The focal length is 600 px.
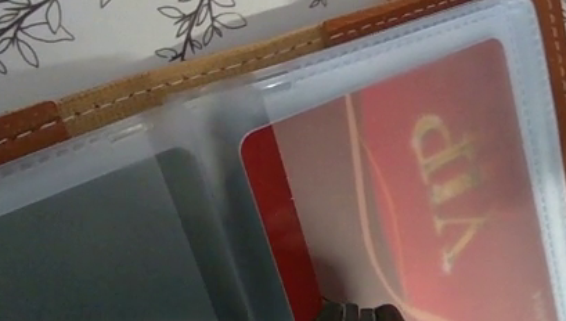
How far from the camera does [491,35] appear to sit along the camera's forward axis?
106 mm

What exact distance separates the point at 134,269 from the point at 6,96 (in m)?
0.030

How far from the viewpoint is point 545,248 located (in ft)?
0.391

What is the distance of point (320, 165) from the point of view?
0.313 ft

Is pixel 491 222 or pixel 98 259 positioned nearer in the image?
pixel 98 259

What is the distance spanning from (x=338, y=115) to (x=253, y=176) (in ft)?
0.054

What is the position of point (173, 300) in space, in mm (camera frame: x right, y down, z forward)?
(-16, 21, 92)

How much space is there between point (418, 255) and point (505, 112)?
3.2 centimetres

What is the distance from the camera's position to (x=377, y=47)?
9.9 cm

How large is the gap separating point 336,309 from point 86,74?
0.164ft

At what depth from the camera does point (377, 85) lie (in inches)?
3.83

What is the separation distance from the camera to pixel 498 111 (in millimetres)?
109

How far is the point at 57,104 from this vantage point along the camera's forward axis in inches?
3.48

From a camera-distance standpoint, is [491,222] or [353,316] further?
[491,222]

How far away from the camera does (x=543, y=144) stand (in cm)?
11.6

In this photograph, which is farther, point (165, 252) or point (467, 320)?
point (467, 320)

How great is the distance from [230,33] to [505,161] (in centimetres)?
5.7

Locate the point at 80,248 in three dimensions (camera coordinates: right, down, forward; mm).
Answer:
(-27, 12, 86)

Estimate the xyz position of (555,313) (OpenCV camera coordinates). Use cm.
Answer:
(5.8, 3.2, 12.3)

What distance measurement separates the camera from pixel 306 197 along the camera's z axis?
9.5cm
